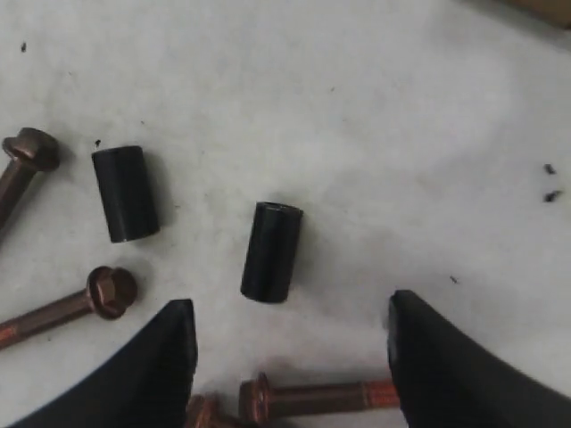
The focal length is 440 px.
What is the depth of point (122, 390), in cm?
7.6
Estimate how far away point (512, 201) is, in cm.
15.7
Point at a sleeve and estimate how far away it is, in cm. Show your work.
Position in the image: (272, 252)
Edge pixels: (261, 302), (281, 204)
Span in the image = √((281 - 261)² + (302 - 204)²) = 100 px
Physical span ≈ 3.5 cm
Depth = focal length · physical span / span in the image = 440 · 3.5 / 100 = 15.4 cm
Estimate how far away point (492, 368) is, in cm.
8.0
